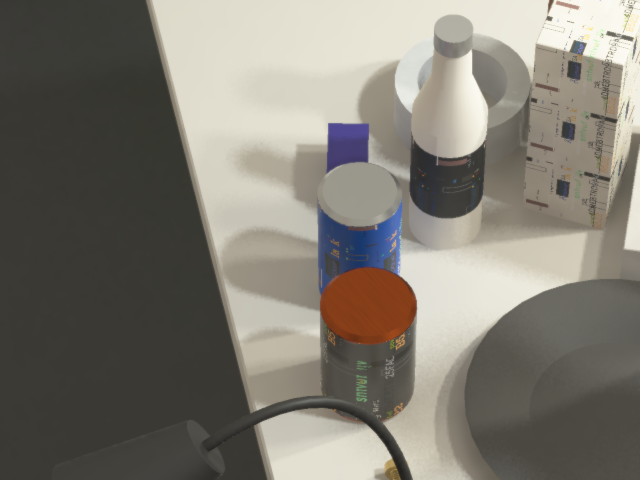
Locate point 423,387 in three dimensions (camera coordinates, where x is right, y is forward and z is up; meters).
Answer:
(0.082, 2.131, -0.116)

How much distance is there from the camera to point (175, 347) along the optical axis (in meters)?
2.918

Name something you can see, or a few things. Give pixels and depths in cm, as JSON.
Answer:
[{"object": "box", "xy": [582, 108], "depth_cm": 212.9}, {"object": "bottle", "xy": [448, 143], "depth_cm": 211.7}]

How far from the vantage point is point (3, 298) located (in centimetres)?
296.2

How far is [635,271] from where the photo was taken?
7.170ft

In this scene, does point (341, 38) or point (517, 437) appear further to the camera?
point (341, 38)

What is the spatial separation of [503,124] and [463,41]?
8.11 inches

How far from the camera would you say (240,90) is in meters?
2.333

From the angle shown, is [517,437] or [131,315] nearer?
[517,437]

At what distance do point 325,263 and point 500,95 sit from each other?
26.8 centimetres

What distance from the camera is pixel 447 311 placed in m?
2.179

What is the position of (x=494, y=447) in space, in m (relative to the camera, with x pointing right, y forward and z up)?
(0.134, 2.073, -0.159)

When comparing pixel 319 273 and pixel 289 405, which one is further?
pixel 319 273

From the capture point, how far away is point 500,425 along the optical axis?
6.863 feet

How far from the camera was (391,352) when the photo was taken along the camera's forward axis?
6.698ft

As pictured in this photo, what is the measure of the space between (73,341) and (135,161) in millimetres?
263

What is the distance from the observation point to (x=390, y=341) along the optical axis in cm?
203.0

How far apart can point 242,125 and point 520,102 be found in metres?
0.240
